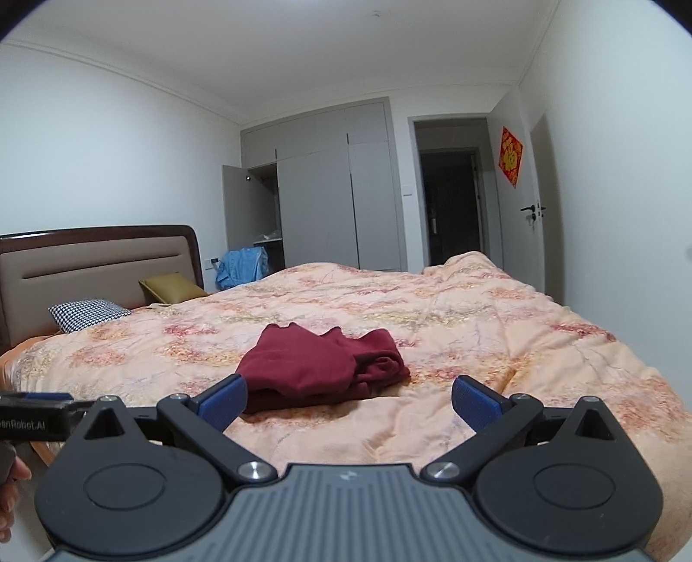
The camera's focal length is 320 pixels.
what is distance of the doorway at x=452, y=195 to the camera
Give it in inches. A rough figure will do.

It's 173 in away.

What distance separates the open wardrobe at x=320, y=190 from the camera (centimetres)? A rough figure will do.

322 cm, roughly.

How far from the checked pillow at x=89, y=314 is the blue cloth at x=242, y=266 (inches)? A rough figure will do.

74 in

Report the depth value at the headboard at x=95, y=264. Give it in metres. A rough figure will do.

About 1.50 m from the camera.

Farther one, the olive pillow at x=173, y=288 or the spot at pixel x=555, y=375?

The olive pillow at x=173, y=288 is more distant.

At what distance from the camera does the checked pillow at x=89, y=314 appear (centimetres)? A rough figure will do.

Its depth is about 118 cm.

